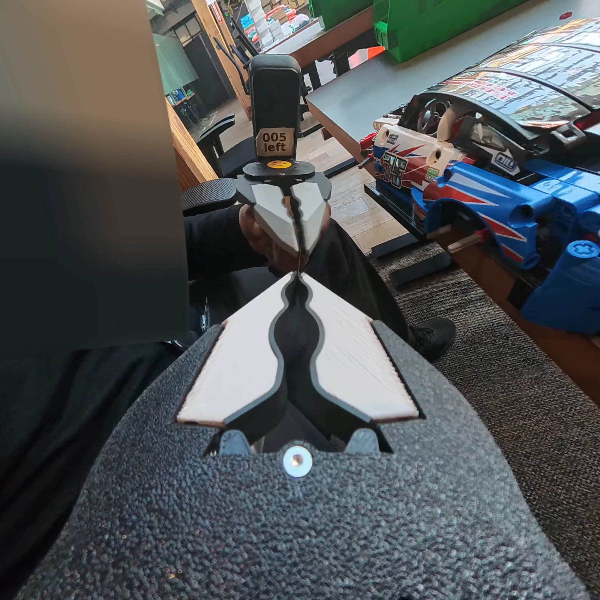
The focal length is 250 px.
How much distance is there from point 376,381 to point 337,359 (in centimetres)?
1.3

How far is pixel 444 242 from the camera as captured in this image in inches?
7.32

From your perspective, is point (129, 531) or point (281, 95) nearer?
point (129, 531)

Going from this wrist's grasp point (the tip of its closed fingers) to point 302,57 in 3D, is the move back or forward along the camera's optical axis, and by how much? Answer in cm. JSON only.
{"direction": "forward", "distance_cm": 42.5}

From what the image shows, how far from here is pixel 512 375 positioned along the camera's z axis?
2.214 feet

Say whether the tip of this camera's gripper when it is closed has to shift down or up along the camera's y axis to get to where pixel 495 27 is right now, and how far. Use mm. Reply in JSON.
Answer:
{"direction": "up", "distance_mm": 396}

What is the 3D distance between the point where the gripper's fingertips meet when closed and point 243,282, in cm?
27.7

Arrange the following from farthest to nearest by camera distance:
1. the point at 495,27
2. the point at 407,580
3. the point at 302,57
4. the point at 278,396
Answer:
the point at 302,57 > the point at 495,27 > the point at 278,396 > the point at 407,580

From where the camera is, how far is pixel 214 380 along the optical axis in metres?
0.073

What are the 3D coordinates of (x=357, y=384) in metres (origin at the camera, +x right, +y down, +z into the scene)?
(0.017, 0.024, 0.073)

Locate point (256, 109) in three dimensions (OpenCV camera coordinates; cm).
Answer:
(-4.0, -17.4, 23.0)

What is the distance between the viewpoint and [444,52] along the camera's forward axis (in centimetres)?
40.1

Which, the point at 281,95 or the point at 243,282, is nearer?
the point at 281,95

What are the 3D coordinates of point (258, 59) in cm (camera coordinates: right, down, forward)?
(-3.4, -19.7, 20.7)

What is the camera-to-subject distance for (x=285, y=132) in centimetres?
25.2

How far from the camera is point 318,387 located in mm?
71

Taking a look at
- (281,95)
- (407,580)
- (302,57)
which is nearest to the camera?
(407,580)

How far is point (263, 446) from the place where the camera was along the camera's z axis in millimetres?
227

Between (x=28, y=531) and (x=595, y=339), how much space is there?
0.337 metres

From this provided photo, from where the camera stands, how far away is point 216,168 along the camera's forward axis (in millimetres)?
1136

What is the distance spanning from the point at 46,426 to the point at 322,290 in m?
0.226

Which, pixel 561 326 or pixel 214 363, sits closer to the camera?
pixel 214 363

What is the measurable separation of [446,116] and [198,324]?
1.039ft

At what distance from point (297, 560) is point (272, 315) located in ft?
0.231

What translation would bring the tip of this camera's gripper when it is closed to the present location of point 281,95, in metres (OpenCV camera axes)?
(-0.016, -0.168, 0.071)

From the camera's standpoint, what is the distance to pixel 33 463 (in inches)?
6.76

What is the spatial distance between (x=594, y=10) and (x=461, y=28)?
196 millimetres
